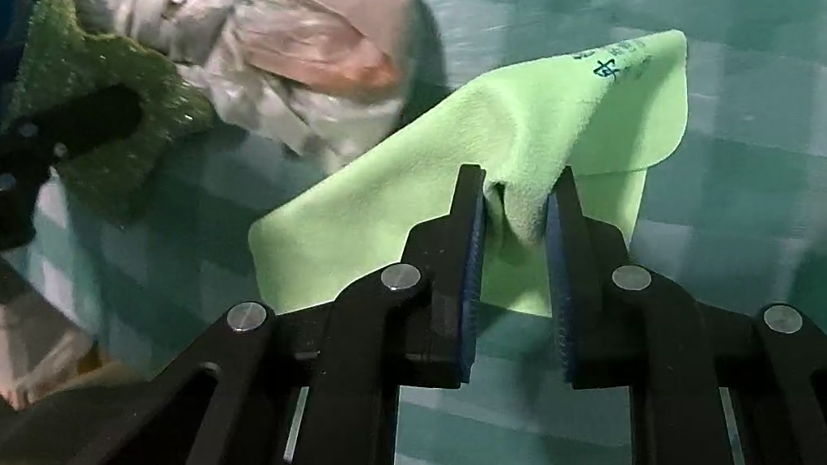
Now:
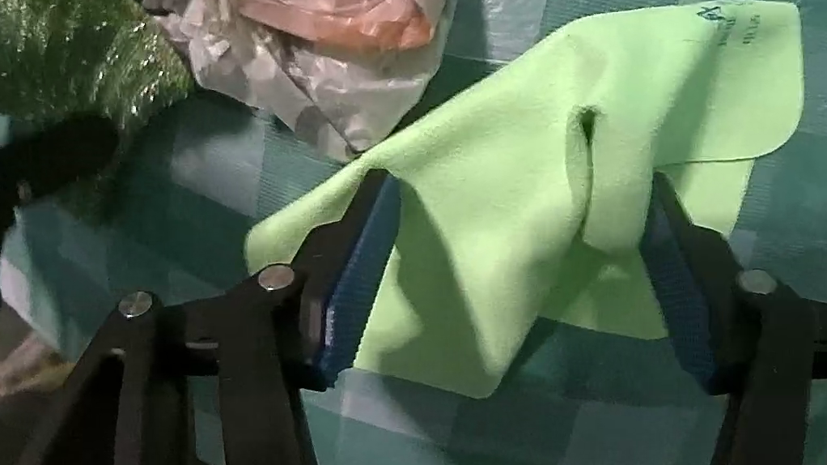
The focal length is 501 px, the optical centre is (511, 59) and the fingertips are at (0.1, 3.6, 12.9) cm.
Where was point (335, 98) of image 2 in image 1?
[329, 125]
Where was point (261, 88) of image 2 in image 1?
[271, 121]
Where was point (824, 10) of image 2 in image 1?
[751, 32]
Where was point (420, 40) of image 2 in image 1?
[390, 79]
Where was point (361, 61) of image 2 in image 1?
[347, 97]
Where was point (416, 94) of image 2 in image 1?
[391, 118]
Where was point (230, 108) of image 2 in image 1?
[247, 137]
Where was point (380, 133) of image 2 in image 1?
[361, 152]
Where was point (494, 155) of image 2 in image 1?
[432, 173]
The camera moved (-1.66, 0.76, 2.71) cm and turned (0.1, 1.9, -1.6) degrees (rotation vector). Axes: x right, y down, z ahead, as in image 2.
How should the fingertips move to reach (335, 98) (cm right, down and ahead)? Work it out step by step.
Same point in image 1: (329, 125)
Lens distortion: too large to triangulate
Estimated depth ~ 11.3 cm
Right of the camera ~ -4.2 cm
Down from the camera ~ 0.9 cm
Offset = (right, down, depth) - fingertips = (-4.2, 0.9, 11.3) - (0.1, 3.6, 12.9) = (-4.3, -2.7, -1.6) cm
If I closed now, would that point be between the fingertips? no
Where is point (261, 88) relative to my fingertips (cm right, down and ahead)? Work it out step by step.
Same point in image 1: (271, 121)
Lens distortion: too large to triangulate
Estimated depth ~ 11.3 cm
Right of the camera ~ -6.2 cm
Down from the camera ~ 0.7 cm
Offset = (right, down, depth) - fingertips = (-6.2, 0.7, 11.3) - (0.1, 3.6, 12.9) = (-6.3, -2.9, -1.6) cm
If I closed now, would that point be between the fingertips? no
